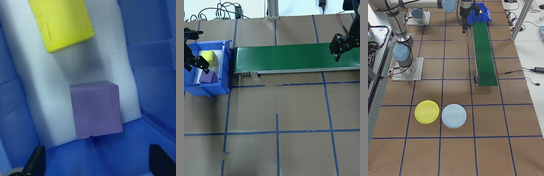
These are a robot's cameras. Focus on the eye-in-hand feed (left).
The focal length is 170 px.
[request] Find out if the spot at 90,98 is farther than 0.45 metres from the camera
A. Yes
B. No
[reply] B. No
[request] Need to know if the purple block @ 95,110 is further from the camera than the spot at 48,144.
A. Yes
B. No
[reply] B. No
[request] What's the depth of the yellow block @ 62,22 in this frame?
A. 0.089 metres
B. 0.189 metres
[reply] B. 0.189 metres
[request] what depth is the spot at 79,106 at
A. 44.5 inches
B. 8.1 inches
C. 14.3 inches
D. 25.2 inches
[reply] B. 8.1 inches
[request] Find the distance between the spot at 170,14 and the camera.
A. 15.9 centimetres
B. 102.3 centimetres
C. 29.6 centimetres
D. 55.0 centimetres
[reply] A. 15.9 centimetres
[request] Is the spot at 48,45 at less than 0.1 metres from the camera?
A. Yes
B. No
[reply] B. No
